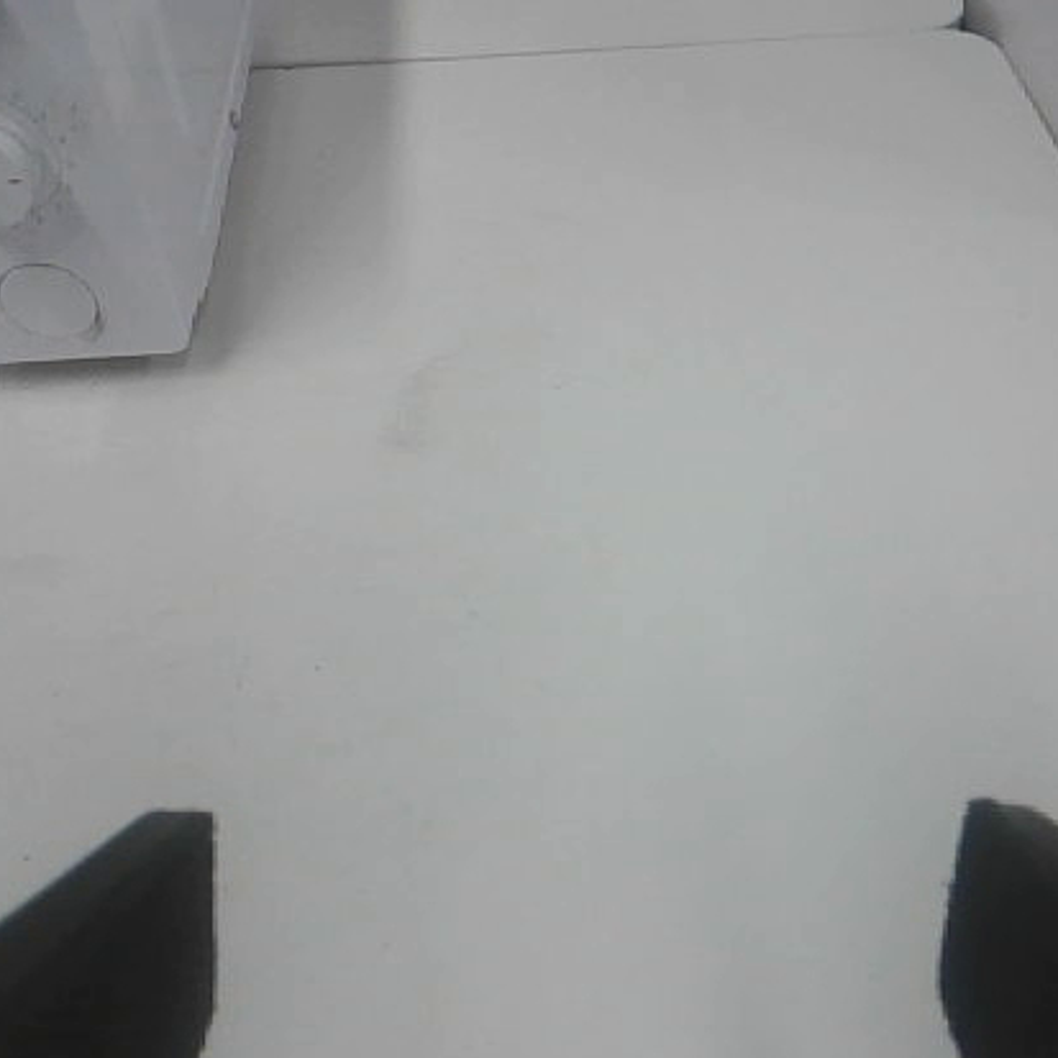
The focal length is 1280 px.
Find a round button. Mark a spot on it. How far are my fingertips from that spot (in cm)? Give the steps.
Where the fingertips would meet: pixel (583, 899), depth ≈ 12.0 cm
Round button: pixel (49, 301), depth ≈ 48.5 cm
Ahead = object depth - fingertip depth = 48.5 - 12.0 = 36.5 cm
Right of the fingertips ≈ -20.0 cm
Down from the fingertips ≈ -13.1 cm
Straight-line distance = √(ahead² + right² + down²) = √(36.5² + (-20.0)² + (-13.1)²) = 43.6 cm
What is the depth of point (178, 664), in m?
0.43
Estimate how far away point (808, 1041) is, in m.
0.35
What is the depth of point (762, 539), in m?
0.46
